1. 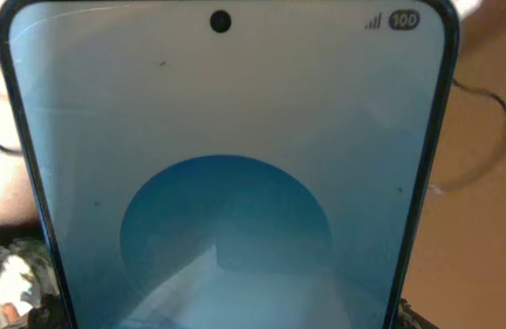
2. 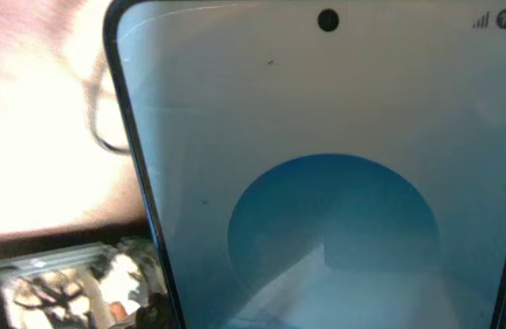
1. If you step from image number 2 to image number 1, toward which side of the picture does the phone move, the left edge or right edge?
Left edge
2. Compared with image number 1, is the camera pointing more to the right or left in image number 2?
Left
